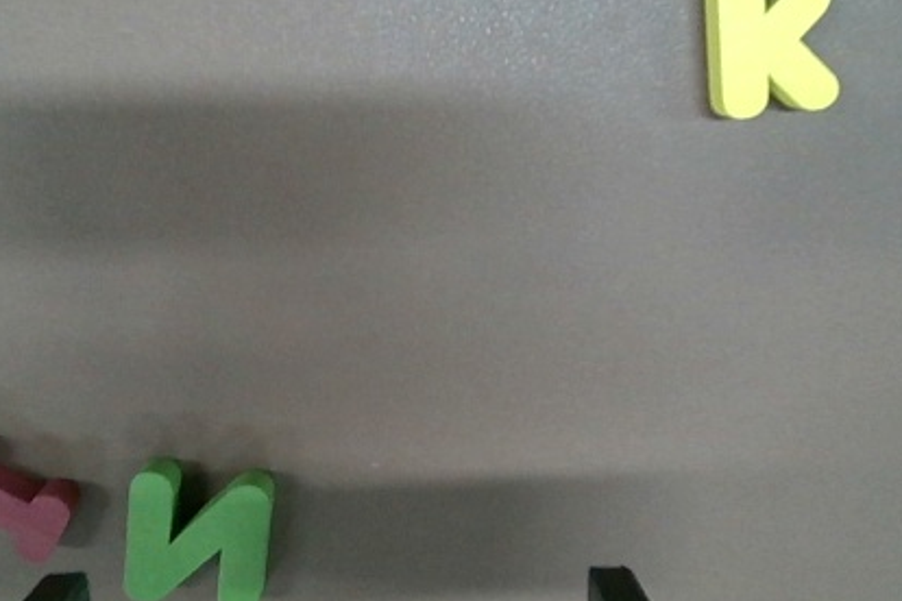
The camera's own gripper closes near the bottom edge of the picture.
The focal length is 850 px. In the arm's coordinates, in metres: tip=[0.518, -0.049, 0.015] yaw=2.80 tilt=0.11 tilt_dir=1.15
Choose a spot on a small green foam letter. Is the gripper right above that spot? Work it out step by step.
Small green foam letter: at (229, 530)
Where the gripper would land: (347, 526)
Gap right in the picture ≈ -0.025 m
Gap up in the picture ≈ 0.004 m
Picture right, in the arm's axes = (cos(yaw), sin(yaw)) = (cos(2.80), sin(2.80)) = (-0.942, 0.335)
Picture up, in the arm's axes = (-sin(yaw), cos(yaw)) = (-0.335, -0.942)
Move = gap right · picture right + gap up · picture up = -0.025 · (-0.942, 0.335) + 0.004 · (-0.335, -0.942) = (0.022, -0.012) m
New position = tip + move = (0.518, -0.049) + (0.022, -0.012) = (0.540, -0.061) m
Length of the move = √(0.022² + (-0.012)²) = 0.025 m
Lined up (within 0.02 m)? 0.025 ≥ 0.02, so no
